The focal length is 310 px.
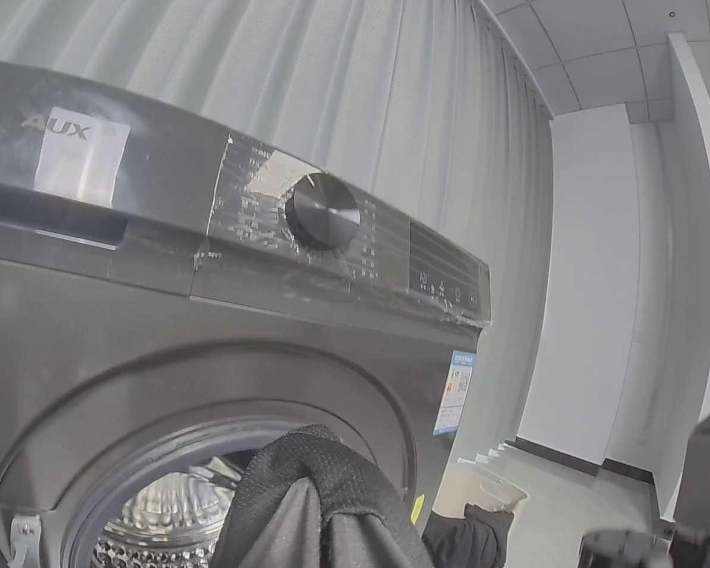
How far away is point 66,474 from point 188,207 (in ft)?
0.657

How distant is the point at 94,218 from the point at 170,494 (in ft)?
1.700

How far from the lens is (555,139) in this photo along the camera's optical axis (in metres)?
2.482

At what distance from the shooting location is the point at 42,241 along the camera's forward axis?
0.395ft

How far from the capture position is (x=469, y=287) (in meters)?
0.380

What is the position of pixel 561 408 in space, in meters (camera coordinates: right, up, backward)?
(1.571, -0.879, -1.976)

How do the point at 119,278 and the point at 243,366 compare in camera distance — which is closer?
the point at 119,278

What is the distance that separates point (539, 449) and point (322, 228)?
2.611 m

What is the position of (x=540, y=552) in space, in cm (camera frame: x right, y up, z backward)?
(76.4, -100.4, -83.2)

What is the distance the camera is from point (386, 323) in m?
0.288

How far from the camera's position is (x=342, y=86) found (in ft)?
3.077

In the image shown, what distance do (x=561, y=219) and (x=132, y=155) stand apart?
2.876 metres

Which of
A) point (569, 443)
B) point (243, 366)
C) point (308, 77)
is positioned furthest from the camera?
point (569, 443)

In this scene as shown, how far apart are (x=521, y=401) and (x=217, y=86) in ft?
8.319

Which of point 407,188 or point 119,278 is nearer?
point 119,278

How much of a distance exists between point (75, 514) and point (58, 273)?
17.1 centimetres

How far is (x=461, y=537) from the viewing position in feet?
1.608

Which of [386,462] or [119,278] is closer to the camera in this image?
[119,278]

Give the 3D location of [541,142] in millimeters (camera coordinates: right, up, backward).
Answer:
(1542, 1179, -2265)

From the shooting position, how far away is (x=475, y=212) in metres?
1.460

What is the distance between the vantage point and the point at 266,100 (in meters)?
0.758

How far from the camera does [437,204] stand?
4.069ft

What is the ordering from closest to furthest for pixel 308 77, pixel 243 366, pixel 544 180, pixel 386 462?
pixel 243 366, pixel 386 462, pixel 308 77, pixel 544 180
